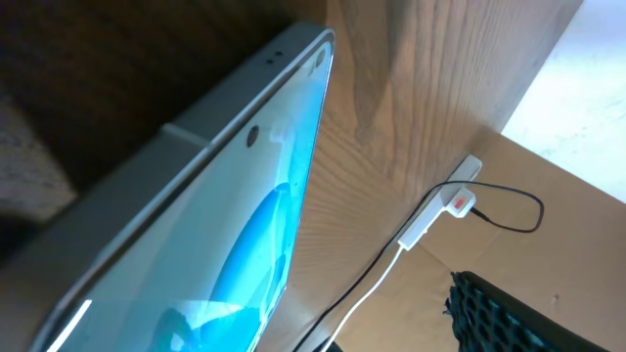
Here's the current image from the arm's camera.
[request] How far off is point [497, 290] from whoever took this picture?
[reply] 3.1 in
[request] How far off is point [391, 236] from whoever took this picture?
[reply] 19.3 in
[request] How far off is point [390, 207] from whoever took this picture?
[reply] 12.2 in
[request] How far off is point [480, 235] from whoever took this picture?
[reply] 36.1 in
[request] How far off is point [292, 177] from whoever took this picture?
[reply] 3.5 in
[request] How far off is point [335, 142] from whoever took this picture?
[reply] 4.7 in
